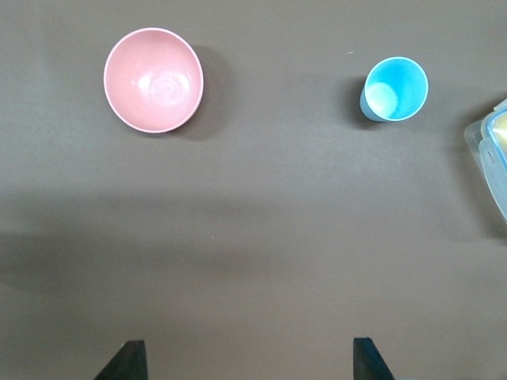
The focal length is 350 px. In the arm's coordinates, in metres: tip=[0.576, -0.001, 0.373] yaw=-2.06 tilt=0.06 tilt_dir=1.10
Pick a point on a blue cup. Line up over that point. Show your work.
Blue cup: pixel (394, 93)
Going straight down, the gripper lands at: (279, 225)
Gap right in the picture ≈ 0.164 m
Gap up in the picture ≈ 0.189 m
Picture right, in the arm's axes = (cos(yaw), sin(yaw)) = (cos(-2.06), sin(-2.06)) = (-0.470, -0.883)
Picture up, in the arm's axes = (-sin(yaw), cos(yaw)) = (0.883, -0.470)
Move = gap right × picture right + gap up × picture up = 0.164 × (-0.470, -0.883) + 0.189 × (0.883, -0.470) = (0.090, -0.234) m
Target = tip + move = (0.576, -0.001) + (0.090, -0.234) = (0.666, -0.235) m
Length of the move = √(0.090² + (-0.234)²) = 0.251 m
Lined up before moving (within 0.02 m)? 0.251 ≥ 0.02, so no
